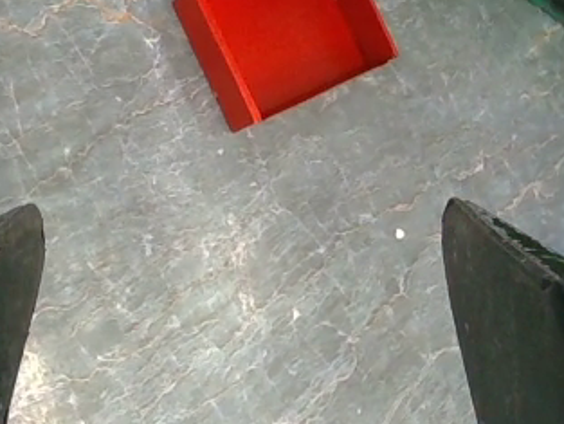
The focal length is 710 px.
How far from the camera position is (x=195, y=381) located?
34.9 cm

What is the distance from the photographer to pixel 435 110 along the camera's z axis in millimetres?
493

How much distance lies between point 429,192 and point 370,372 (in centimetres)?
12.9

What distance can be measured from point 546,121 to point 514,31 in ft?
0.26

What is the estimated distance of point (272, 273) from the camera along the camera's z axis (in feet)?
1.27

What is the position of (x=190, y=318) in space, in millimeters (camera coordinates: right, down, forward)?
(-45, 51, 353)

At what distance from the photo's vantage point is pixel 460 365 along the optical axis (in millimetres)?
463

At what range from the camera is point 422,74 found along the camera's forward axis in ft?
1.61

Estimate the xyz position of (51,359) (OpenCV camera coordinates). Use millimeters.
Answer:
(-100, 63, 309)

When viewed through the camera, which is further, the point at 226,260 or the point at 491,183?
the point at 491,183

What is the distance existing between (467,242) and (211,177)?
249 millimetres

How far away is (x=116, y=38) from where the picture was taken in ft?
1.15

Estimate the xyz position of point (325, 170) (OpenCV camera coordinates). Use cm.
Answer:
(2.5, -2.5, 42.2)

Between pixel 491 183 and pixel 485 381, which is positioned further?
pixel 491 183

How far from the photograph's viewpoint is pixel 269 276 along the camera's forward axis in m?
0.39

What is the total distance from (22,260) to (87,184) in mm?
200

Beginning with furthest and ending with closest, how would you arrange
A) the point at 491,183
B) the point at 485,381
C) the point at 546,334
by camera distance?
1. the point at 491,183
2. the point at 485,381
3. the point at 546,334

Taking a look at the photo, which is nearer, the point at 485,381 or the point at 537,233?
the point at 485,381

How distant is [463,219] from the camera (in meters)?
0.14

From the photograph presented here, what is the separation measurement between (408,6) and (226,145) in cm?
20.1

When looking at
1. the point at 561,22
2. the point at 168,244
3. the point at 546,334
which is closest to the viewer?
the point at 546,334

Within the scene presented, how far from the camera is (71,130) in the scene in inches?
12.98

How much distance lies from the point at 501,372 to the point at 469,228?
0.03 metres
